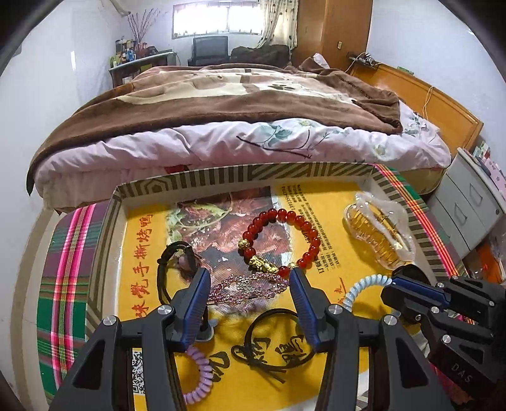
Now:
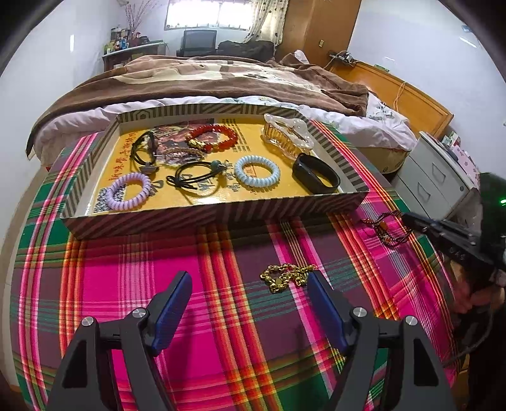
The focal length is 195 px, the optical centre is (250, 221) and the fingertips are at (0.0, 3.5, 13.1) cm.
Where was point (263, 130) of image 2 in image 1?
[346, 214]
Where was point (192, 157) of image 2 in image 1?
[261, 298]
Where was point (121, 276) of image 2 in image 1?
out of view
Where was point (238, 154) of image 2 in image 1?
[328, 280]
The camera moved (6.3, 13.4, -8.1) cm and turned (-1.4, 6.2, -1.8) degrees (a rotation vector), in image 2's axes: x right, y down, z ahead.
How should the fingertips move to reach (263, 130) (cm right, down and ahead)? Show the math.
Match in image 1: (346, 214)
Lens distortion: too large to triangulate
Depth ≈ 27.8 cm
Right of the camera ≈ 1.9 cm
Down from the camera ≈ -14.1 cm
Offset = (right, down, depth) - fingertips = (1.9, -14.1, 27.8) - (0.0, 3.5, 13.1) = (1.9, -17.6, 14.7) cm
Would the fingertips close on that exact spot? no
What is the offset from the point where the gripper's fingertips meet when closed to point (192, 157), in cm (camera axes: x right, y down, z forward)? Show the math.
Match in image 1: (261, 298)
Lens distortion: small
Corrected for the turn = (261, 298) rotated by (1.4, -6.2, 1.8) degrees = (238, 293)
Disparity in y = 293 - 157 = 136 px
Pixels from centre = 293 - 221 = 72 px
Depth = (focal length × move down - pixels from centre × move ahead) / disparity = (195 × 13.4 - 72 × (-8.1)) / 136 = (2613 - (-583.2)) / 136 = 3196.2 / 136 = 23.5 cm
Right of the camera ≈ -7.6 cm
Down from the camera ≈ -8.2 cm
Offset = (right, down, depth) - fingertips = (-7.6, -8.2, 23.5) - (0.0, 3.5, 13.1) = (-7.6, -11.7, 10.4) cm
Would the fingertips close on that exact spot? no
